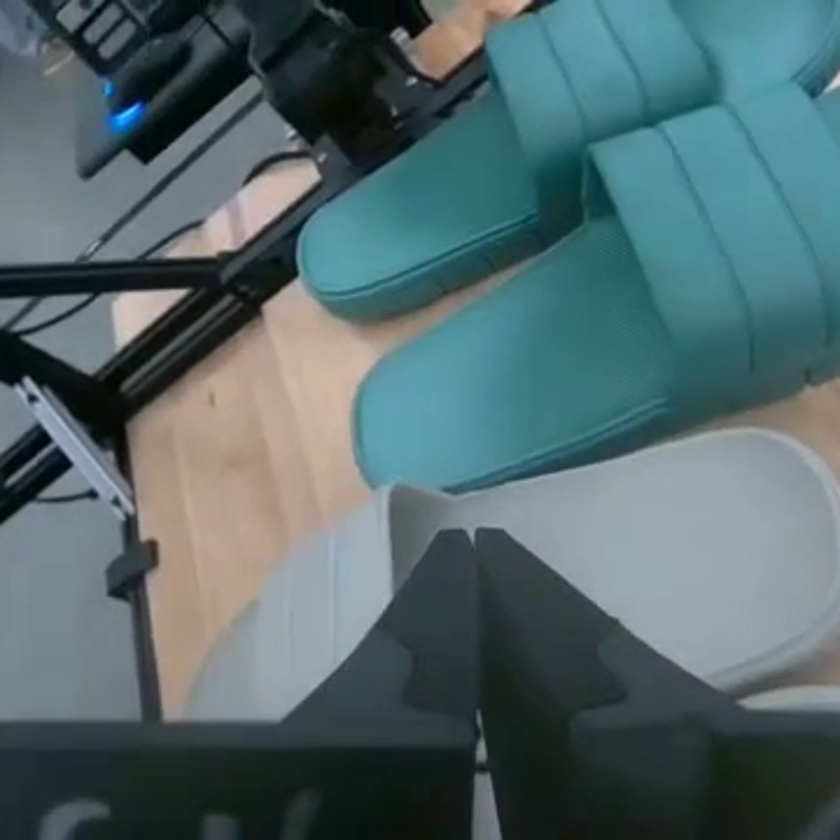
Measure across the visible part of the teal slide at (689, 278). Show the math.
Real span ≈ 10.1 cm
Edges: (639, 131), (735, 409)
Span in the image = √((735 − 639)² + (409 − 131)²) = 294 px
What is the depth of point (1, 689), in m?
2.163
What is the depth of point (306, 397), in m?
0.402
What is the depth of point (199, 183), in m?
2.650
